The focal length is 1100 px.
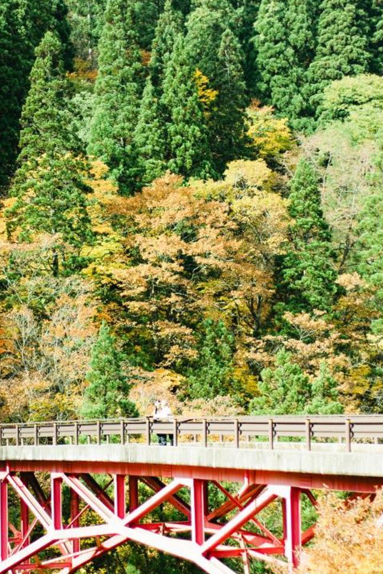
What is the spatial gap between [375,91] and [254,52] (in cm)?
867

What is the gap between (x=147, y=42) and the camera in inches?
2280

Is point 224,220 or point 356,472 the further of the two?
point 224,220

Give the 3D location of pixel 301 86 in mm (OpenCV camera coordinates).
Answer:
(5928, -10869, 59908)

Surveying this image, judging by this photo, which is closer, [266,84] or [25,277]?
[25,277]

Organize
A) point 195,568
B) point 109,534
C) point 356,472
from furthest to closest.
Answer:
point 195,568, point 109,534, point 356,472

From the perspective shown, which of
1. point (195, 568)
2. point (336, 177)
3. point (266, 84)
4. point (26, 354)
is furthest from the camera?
point (266, 84)

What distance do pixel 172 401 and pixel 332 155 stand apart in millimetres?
19452

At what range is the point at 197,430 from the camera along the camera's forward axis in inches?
774

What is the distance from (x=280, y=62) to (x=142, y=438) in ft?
120

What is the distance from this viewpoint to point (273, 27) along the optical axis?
201ft

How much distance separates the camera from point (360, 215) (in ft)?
147

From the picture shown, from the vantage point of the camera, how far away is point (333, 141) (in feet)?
172

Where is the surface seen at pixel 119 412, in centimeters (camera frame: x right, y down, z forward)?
(-205, 358, 3154)

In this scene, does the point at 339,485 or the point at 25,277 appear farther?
the point at 25,277

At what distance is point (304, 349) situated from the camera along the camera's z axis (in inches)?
1569

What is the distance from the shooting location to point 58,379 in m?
35.9

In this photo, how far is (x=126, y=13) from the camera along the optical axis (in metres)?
51.9

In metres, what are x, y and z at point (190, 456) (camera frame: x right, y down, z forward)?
(-0.01, 2.80, 18.37)

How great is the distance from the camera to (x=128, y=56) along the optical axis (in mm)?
50537

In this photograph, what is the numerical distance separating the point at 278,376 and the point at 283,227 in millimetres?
10544

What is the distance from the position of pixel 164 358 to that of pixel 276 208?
27.5 ft

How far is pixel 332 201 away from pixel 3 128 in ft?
49.7
